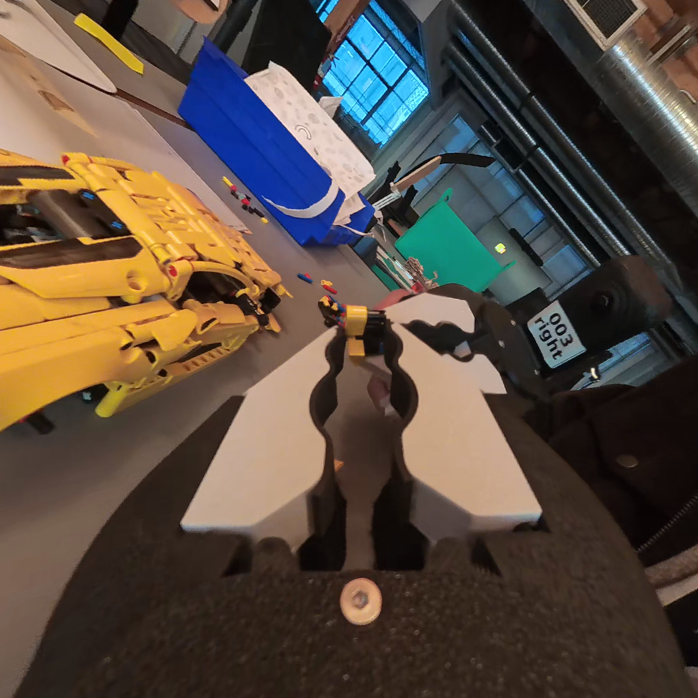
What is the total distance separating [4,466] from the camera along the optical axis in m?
0.129

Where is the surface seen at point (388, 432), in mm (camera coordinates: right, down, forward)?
(41, 84, 345)

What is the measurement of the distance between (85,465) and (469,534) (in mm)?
154

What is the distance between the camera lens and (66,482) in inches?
5.43

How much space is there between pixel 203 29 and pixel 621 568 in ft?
18.556

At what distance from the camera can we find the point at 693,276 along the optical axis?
420.1cm

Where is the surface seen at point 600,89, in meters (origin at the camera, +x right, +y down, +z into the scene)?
(2.158, -2.206, 2.898)

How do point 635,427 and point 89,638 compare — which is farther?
point 635,427

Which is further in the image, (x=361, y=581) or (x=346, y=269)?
(x=346, y=269)

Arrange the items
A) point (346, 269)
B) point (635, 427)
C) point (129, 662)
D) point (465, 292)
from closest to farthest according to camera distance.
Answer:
point (129, 662) < point (465, 292) < point (635, 427) < point (346, 269)

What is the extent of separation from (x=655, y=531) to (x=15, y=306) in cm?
37.4

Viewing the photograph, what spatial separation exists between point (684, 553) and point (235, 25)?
93.0 cm

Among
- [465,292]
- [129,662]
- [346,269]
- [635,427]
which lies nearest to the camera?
[129,662]

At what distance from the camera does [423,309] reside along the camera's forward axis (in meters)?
0.187

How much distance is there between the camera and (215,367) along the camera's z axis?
0.237 metres

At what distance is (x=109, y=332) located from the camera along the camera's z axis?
0.447ft

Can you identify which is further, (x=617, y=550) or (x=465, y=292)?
(x=465, y=292)

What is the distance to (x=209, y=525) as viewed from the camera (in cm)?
6.4

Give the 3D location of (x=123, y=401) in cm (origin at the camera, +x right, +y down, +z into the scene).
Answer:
(-10.0, 2.4, 16.3)

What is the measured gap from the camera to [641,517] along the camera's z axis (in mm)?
244

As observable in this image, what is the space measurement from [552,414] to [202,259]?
388mm

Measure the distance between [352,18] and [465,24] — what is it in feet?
6.683

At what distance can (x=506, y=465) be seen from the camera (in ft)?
0.237
